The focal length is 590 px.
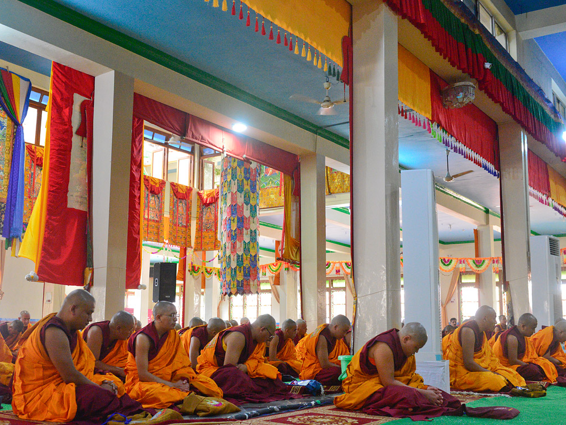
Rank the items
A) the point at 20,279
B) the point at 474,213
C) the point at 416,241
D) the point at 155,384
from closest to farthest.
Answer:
the point at 155,384, the point at 416,241, the point at 20,279, the point at 474,213

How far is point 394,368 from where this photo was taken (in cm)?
483

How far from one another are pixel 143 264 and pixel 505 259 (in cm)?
937

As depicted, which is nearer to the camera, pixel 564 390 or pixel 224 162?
pixel 564 390

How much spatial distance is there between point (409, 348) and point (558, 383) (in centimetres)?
343

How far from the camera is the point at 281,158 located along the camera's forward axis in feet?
31.8

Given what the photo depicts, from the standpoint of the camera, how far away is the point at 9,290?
503 inches

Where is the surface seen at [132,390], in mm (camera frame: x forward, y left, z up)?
(4650, 1192, -1407)

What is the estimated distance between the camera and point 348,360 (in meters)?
5.50

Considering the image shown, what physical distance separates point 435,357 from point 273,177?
885 centimetres

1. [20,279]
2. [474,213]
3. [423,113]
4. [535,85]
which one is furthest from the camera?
[474,213]

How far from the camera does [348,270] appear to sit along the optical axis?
20.7 meters

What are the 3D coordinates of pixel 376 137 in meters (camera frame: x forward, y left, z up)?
(5.50, -0.88, 0.70)

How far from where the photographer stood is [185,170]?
1469cm

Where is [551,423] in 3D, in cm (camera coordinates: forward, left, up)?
(416, -190, -149)

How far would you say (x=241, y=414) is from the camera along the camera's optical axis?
4.40 metres

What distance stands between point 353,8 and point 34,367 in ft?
14.2

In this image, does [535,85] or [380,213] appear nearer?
[380,213]

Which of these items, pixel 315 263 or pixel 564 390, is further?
pixel 315 263

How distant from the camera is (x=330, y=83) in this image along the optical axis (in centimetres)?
790

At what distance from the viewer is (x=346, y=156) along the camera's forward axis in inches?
416

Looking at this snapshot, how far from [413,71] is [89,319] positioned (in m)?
4.66

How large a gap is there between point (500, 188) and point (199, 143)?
15.7 ft
